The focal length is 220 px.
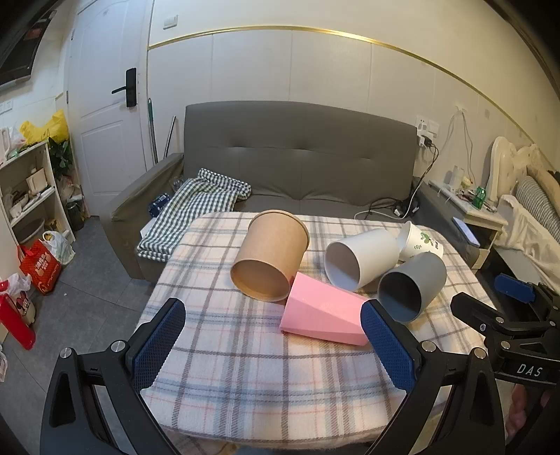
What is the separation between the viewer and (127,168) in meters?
1.134

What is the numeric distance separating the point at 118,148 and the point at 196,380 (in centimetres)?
147.9

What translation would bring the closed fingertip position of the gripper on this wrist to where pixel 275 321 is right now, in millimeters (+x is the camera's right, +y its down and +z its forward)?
(5, 60, 109)

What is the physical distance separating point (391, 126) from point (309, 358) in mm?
1029

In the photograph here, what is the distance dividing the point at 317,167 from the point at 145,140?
1.001 metres

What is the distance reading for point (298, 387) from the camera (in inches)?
6.84

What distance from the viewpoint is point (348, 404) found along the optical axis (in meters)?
0.154

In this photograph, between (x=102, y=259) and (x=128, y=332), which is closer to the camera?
(x=128, y=332)

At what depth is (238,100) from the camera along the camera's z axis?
85.2 cm

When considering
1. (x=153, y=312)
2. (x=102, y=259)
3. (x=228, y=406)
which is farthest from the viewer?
(x=102, y=259)

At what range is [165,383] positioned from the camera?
6.35 inches

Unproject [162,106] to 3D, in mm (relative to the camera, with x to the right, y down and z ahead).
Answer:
(-602, -734, 909)

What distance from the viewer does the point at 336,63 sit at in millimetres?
738

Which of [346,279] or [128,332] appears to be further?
[128,332]

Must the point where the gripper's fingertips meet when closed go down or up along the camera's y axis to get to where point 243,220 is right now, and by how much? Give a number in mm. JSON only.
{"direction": "up", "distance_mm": 73}

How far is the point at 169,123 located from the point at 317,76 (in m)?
0.813

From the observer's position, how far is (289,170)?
95.2 centimetres

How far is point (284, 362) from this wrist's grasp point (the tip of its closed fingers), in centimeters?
11.4

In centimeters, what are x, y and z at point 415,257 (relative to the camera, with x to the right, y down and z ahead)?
(20.3, 2.4, 25.4)

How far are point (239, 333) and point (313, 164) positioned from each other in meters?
0.863

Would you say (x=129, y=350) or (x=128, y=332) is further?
(x=128, y=332)

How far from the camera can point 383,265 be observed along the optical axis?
0.261 meters

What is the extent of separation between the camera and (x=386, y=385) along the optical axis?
6.52 inches

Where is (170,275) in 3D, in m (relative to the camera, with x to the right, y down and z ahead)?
(-0.146, 0.052, 0.286)

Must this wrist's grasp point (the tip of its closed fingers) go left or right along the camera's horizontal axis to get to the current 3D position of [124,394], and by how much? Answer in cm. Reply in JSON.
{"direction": "left", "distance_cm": 4.3}

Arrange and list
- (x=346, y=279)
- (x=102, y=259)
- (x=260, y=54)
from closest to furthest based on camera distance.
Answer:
(x=346, y=279)
(x=260, y=54)
(x=102, y=259)

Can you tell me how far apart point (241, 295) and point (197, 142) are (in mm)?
912
